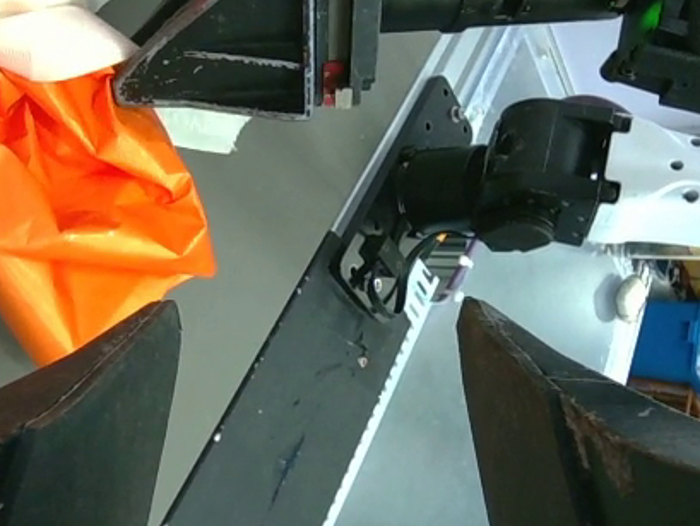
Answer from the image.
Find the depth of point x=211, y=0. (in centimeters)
23 cm
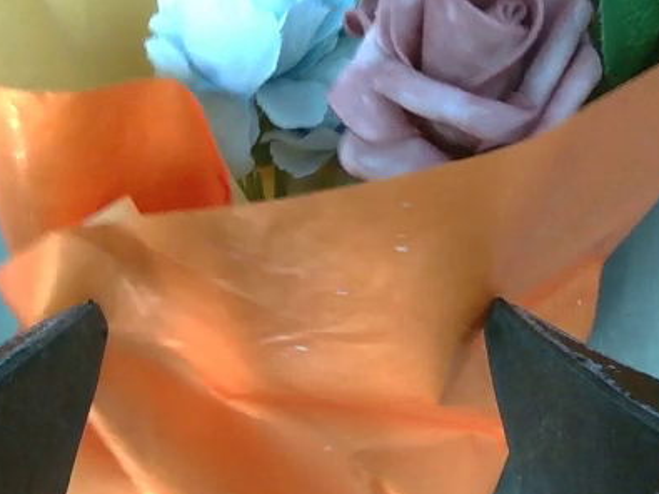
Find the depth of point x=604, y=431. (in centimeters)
10 cm
